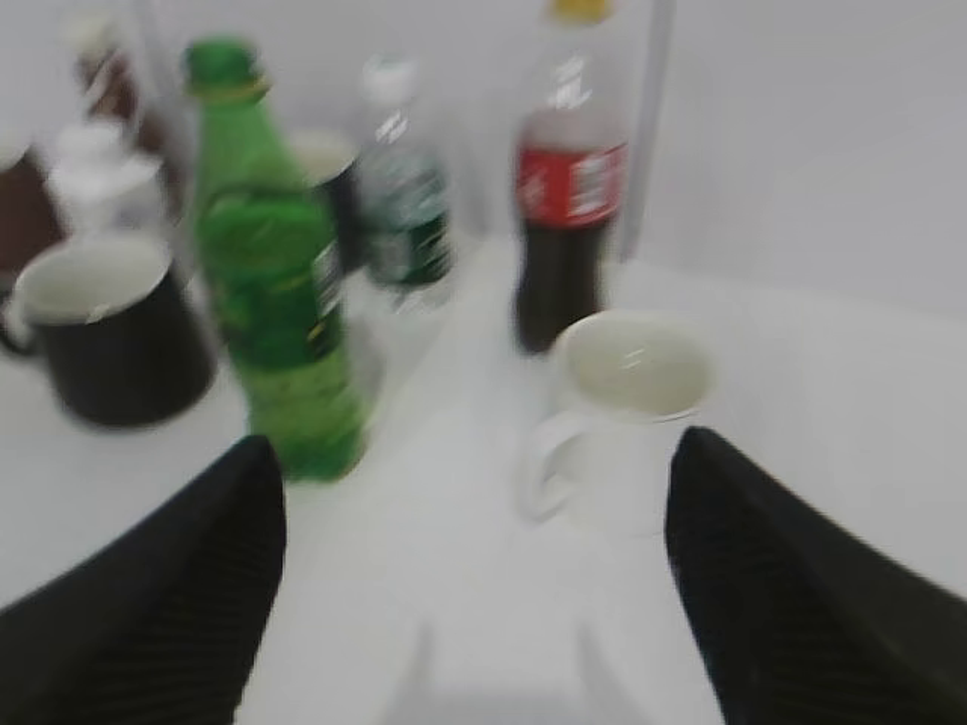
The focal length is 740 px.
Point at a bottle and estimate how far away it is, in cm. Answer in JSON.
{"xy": [263, 230], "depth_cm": 29.6}
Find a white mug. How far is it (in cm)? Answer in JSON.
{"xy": [632, 376], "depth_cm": 38.6}
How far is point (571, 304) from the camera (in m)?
0.434
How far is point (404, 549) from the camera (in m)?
0.334
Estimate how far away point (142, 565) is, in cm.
8.0
